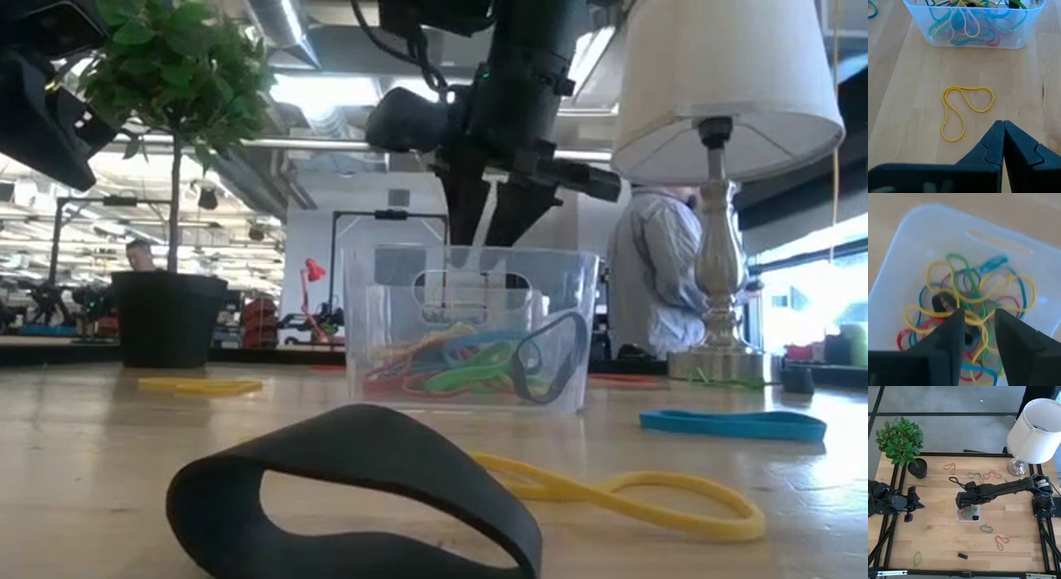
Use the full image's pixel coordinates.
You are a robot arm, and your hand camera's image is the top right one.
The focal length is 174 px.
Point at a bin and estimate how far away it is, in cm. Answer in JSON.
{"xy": [974, 32], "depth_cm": 26.5}
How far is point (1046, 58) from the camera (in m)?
0.289
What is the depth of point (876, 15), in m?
0.336
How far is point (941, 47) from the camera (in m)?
0.299
